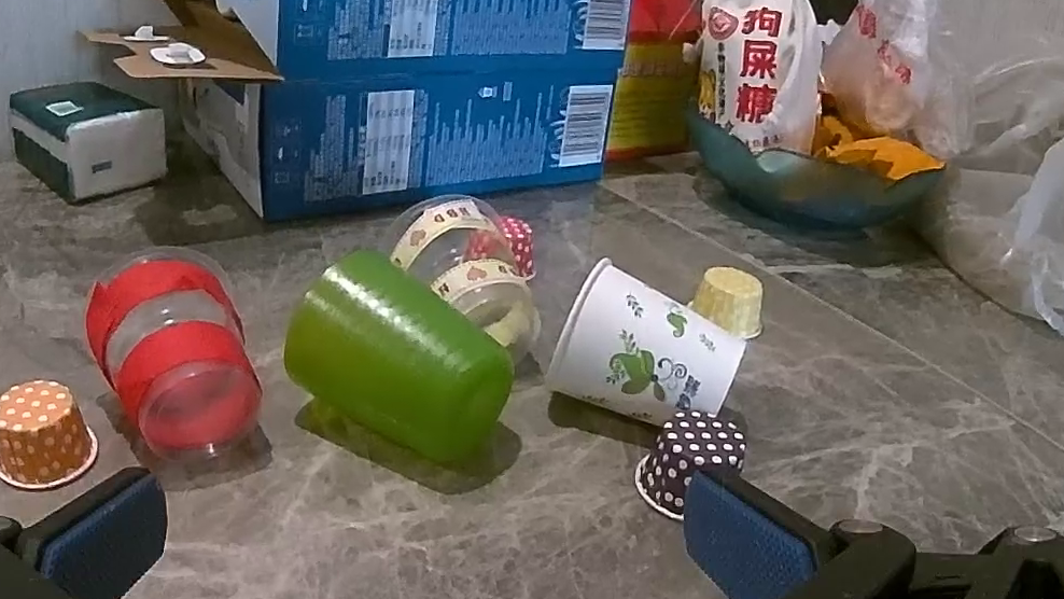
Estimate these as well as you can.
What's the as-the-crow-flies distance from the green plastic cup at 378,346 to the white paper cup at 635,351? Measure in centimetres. 11 cm
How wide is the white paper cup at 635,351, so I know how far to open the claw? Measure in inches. 2 in
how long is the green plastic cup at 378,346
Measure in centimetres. 10 cm
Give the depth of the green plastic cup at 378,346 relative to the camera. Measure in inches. 13 in
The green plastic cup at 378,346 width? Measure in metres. 0.06 m
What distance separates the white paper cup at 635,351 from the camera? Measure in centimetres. 34 cm
